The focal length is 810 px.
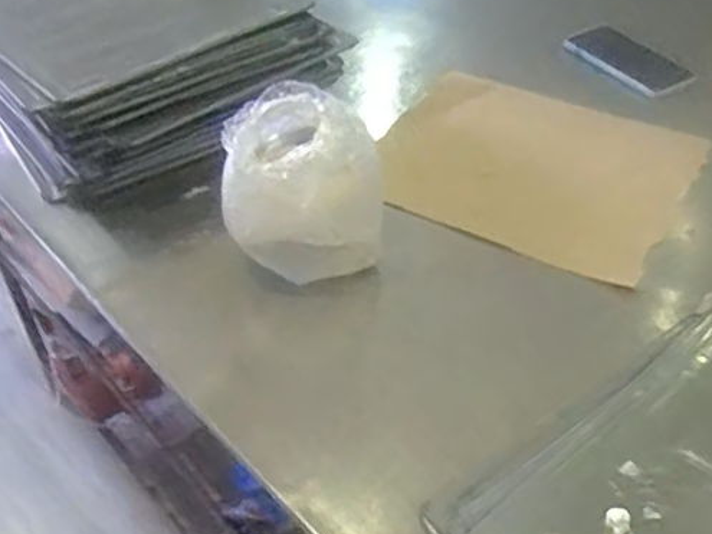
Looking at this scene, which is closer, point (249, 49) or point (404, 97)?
point (249, 49)

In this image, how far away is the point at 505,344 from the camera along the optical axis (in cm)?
69.7

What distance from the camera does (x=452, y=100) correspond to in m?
0.96

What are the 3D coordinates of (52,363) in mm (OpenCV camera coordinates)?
(-563, 178, 1499)

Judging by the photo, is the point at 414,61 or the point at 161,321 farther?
the point at 414,61

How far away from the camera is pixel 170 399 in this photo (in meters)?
1.15

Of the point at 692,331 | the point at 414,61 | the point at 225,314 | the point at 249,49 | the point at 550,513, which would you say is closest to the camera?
the point at 550,513

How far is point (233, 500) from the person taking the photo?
42.34 inches

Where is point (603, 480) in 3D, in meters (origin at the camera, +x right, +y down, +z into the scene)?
(0.165, 0.142, 0.548)

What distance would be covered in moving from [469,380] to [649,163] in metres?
0.36

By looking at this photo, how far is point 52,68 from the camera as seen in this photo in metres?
0.87

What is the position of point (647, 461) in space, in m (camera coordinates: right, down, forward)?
(0.199, 0.132, 0.560)

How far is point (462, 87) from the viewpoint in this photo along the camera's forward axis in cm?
98.4

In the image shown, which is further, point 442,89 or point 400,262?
point 442,89

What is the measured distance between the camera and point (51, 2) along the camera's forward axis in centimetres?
92.2

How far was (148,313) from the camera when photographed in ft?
2.41

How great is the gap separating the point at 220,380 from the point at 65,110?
1.079 feet

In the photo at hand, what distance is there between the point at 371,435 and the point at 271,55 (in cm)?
46.6

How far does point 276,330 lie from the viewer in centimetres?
71.6

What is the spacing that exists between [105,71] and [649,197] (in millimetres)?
587

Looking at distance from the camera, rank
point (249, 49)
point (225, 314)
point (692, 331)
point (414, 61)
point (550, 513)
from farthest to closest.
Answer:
1. point (414, 61)
2. point (249, 49)
3. point (225, 314)
4. point (692, 331)
5. point (550, 513)

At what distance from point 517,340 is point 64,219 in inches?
19.24

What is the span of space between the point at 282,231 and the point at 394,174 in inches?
8.57
